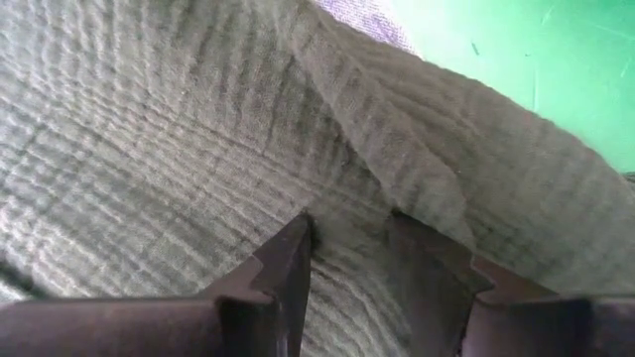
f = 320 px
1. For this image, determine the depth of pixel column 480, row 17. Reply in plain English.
Close to 14.7 centimetres.
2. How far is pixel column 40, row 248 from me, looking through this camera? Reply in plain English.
10.9 centimetres from the camera.
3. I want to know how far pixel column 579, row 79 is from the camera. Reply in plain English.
Maybe 14.9 centimetres.
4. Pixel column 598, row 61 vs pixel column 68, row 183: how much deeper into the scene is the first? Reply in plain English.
About 3.3 centimetres further away.
